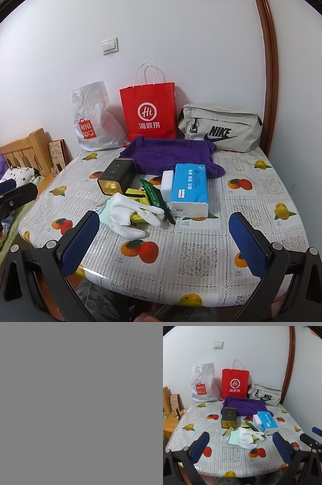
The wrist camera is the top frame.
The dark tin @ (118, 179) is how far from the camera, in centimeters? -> 40.8 centimeters.
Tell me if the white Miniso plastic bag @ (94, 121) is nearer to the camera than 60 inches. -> yep
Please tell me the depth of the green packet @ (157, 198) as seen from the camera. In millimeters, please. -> Around 399 millimeters.
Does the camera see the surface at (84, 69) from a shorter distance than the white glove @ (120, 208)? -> nope
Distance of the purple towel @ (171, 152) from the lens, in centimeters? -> Maybe 62.0 centimeters.
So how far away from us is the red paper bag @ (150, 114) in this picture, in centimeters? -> That's 65.1 centimeters.
